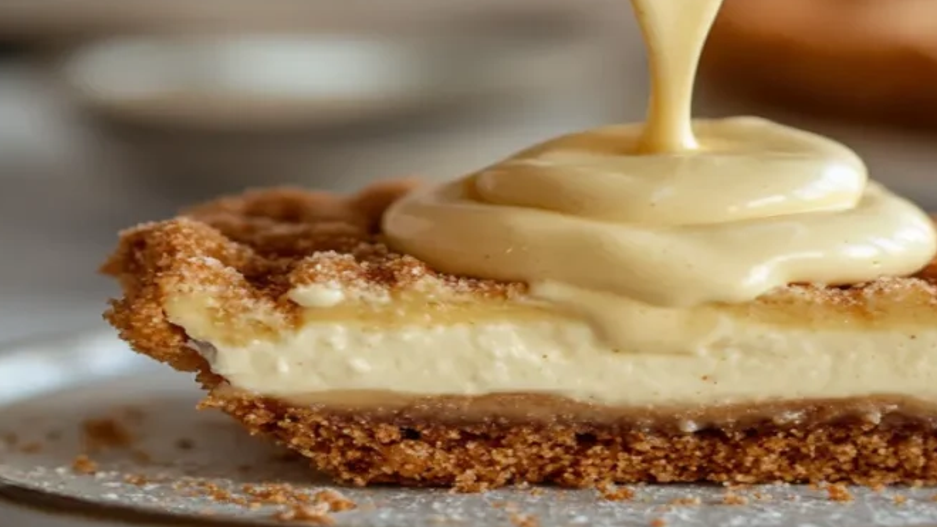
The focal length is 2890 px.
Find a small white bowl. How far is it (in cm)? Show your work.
Position in the image: (321, 101)
Endpoints: (81, 122), (635, 70)
Size in the image = sqrt((635 - 81)^2 + (122 - 70)^2) = 556 px
Actual size: about 11.0 cm
Depth = focal length * actual size / size in the image = 2890 * 11.0 / 556 = 57.2 cm
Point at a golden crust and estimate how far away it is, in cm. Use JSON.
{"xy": [364, 270], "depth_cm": 34.9}
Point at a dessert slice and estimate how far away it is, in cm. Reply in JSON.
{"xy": [598, 404], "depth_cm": 34.6}
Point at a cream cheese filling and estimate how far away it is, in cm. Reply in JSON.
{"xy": [690, 378], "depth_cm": 34.6}
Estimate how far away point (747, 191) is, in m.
0.347
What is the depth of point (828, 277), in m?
0.347
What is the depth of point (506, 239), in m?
0.347
